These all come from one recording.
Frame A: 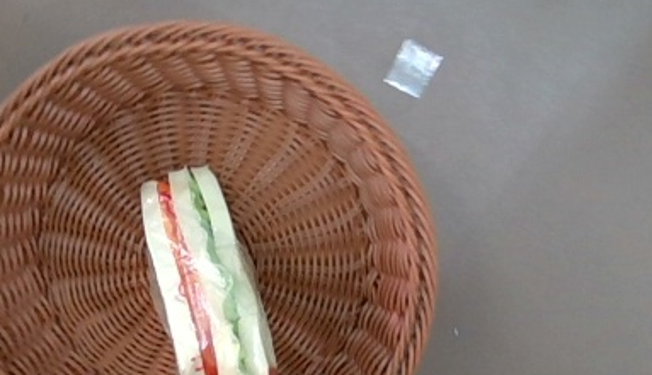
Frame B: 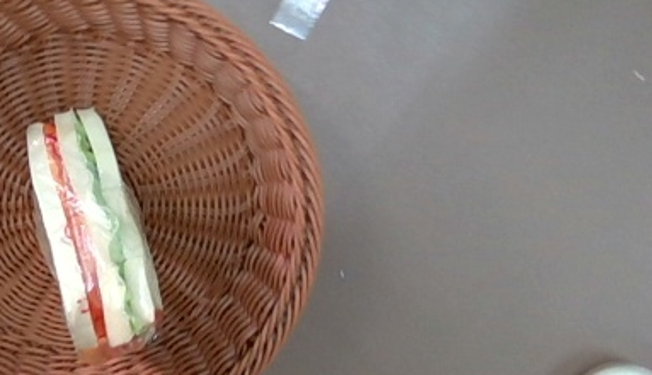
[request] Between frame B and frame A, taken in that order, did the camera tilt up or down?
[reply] up
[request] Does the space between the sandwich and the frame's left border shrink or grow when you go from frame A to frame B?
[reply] shrink
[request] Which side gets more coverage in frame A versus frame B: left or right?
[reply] left
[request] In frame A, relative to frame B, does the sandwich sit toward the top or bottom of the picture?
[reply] bottom
